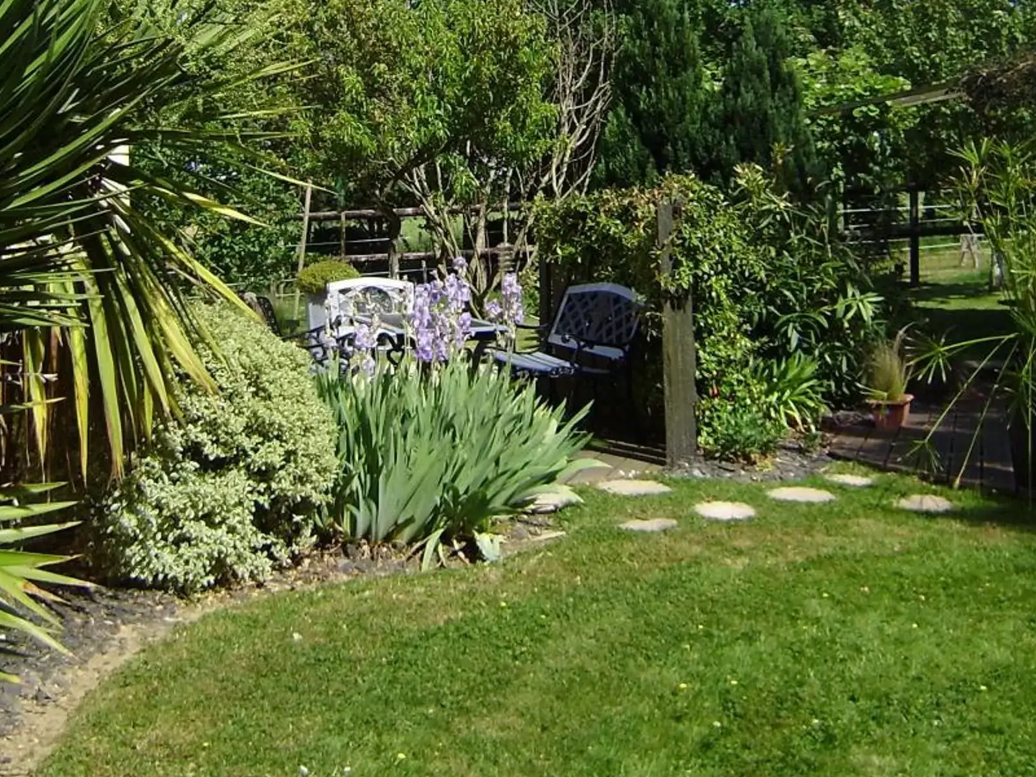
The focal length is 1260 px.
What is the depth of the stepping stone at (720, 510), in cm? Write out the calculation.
Edge pixels: (693, 509), (756, 513)
True size: about 33.1 cm
Size in pixels = sqrt((756 - 693)^2 + (513 - 509)^2) = 63 px
Depth = focal length * true size / size in pixels = 1260 * 33.1 / 63 = 662.0 cm
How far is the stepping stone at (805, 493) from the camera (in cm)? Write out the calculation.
Edge pixels: (767, 493), (835, 496)
True size: about 37.8 cm
Size in pixels = sqrt((835 - 767)^2 + (496 - 493)^2) = 68 px
Depth = focal length * true size / size in pixels = 1260 * 37.8 / 68 = 700.4 cm
